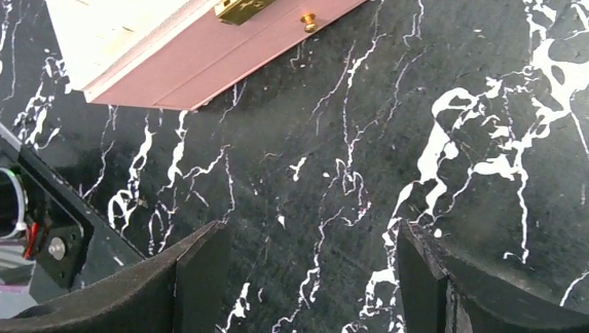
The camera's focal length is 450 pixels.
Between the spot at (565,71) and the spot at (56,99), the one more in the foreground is the spot at (565,71).
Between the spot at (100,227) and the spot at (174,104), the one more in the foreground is the spot at (174,104).
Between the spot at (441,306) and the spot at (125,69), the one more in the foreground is the spot at (441,306).
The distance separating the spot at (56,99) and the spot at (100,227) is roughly 11.9 cm.
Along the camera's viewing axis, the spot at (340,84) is 25.3 cm out.
